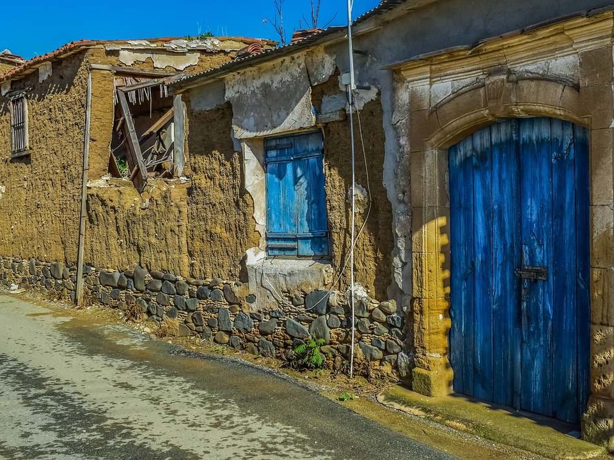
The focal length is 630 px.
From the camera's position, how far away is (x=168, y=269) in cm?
828

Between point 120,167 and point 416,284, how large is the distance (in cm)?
732

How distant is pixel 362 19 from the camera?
18.2 ft

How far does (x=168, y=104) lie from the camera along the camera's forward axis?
38.0ft

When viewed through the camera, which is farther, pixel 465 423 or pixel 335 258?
pixel 335 258

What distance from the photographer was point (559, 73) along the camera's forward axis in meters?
4.34

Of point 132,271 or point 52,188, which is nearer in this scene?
point 132,271

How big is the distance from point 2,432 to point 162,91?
6.59m

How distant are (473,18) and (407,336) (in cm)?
264

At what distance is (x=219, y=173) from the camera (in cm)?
747

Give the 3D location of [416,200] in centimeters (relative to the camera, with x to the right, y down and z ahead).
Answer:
(91, -24, 531)

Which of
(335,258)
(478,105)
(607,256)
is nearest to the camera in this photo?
(607,256)

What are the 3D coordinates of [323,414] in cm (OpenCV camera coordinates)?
(13, 146, 499)

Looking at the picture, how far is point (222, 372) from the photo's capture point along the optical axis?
20.7 ft

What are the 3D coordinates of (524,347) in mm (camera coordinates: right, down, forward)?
(1641, 885, 4828)

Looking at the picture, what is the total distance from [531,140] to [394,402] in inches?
91.8

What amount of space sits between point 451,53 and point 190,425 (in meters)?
3.46

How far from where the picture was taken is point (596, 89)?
4.11 m

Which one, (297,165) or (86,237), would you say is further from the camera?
(86,237)

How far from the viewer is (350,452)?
4253 millimetres

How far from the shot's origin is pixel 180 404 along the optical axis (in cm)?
531

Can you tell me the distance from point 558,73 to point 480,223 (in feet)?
4.28

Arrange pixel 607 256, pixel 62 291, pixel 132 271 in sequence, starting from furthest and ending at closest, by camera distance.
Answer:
pixel 62 291 → pixel 132 271 → pixel 607 256
